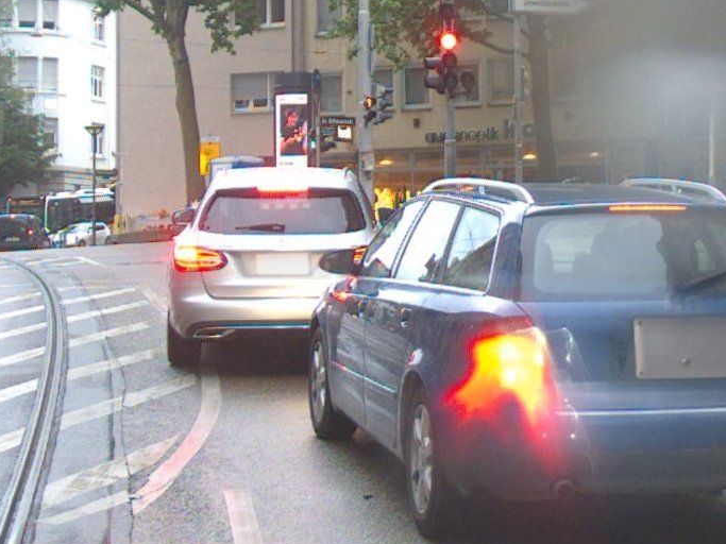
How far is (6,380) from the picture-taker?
494 inches

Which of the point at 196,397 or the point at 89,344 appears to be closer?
the point at 196,397

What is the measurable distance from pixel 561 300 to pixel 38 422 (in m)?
4.84

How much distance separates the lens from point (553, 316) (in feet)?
21.6

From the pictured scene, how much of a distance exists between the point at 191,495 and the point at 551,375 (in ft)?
8.38

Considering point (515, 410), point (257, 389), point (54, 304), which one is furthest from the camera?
point (54, 304)

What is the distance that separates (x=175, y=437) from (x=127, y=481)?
1.44m

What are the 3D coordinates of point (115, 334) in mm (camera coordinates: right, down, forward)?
(-2233, 526, 15968)

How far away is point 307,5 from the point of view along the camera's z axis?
64.3 meters

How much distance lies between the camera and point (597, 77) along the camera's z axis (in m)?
63.9

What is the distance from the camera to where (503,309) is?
22.0 feet

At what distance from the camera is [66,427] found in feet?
33.7

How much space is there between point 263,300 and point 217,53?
54307 mm

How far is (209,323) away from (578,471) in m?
6.41

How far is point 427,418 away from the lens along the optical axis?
24.2ft

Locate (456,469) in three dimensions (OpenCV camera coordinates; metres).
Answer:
(0.38, 0.76, 7.02)

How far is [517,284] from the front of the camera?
22.2 feet

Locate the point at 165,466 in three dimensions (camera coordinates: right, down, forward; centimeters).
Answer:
(-101, 95, 911)

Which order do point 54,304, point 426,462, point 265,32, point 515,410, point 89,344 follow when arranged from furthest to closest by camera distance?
1. point 265,32
2. point 54,304
3. point 89,344
4. point 426,462
5. point 515,410

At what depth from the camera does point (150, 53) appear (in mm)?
67436

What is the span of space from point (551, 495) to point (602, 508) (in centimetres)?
21

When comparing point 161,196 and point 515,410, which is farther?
point 161,196

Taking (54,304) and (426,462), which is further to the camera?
(54,304)
